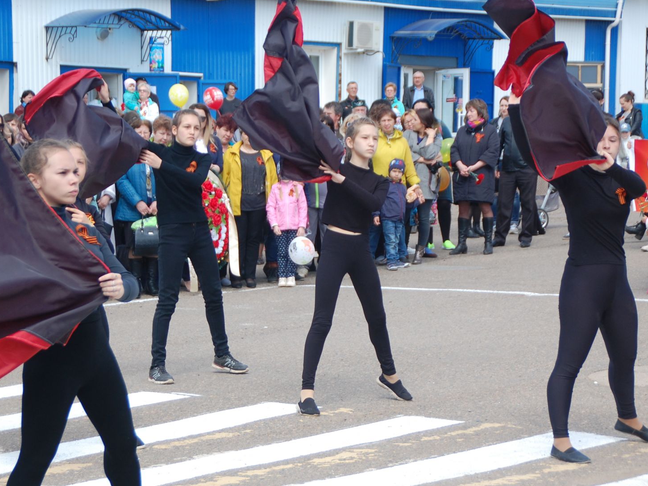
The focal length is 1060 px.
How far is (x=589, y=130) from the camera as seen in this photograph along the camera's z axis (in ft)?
19.3

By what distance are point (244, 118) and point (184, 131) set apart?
3.24 feet

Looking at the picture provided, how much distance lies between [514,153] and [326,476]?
36.2ft

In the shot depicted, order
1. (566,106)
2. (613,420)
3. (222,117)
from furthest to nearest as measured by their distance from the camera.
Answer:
1. (222,117)
2. (613,420)
3. (566,106)

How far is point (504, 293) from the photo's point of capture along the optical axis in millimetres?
12443

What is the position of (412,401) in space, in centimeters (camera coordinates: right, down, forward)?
(63, 113, 761)

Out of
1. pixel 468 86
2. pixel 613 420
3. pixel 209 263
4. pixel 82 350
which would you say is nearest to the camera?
pixel 82 350

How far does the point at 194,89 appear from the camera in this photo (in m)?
22.7

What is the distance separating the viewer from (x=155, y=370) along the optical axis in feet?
27.2

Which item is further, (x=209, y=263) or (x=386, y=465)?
(x=209, y=263)

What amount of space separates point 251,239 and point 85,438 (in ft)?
22.7

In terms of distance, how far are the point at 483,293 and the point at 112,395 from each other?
8371 millimetres

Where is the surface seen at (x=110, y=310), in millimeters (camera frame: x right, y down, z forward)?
(-2402, 763, 11924)

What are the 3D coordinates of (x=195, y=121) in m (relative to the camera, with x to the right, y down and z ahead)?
(-1.00, -0.95, 8.29)

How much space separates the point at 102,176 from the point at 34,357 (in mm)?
2433

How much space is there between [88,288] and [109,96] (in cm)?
379

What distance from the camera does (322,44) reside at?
979 inches

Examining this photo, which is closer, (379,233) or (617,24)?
(379,233)

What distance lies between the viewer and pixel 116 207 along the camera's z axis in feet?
43.0

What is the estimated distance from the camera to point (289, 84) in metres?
7.37

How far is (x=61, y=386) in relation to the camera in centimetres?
442

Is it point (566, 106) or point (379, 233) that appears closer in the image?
point (566, 106)

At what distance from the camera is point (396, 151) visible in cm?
1363
